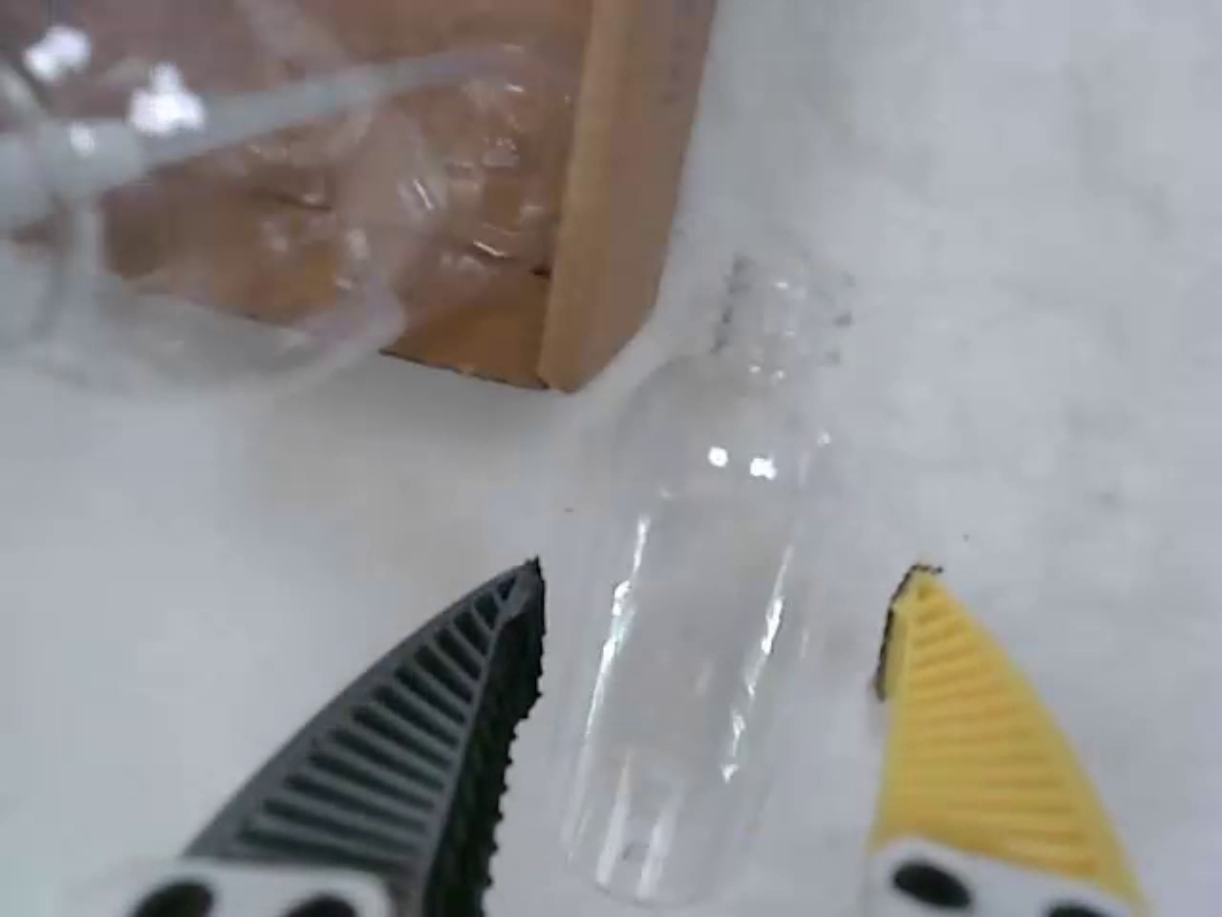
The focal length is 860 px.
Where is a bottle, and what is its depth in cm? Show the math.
Location: (694, 610)
Edges: (590, 567), (797, 595)
Apparent span = sqrt((797 - 590)**2 + (595 - 567)**2) = 209 px
Physical span ~ 4.6 cm
Distance = focal length * physical span / apparent span = 860 * 4.6 / 209 = 18.9 cm
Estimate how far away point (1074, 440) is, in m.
0.150
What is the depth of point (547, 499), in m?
0.209
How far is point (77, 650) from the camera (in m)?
0.277
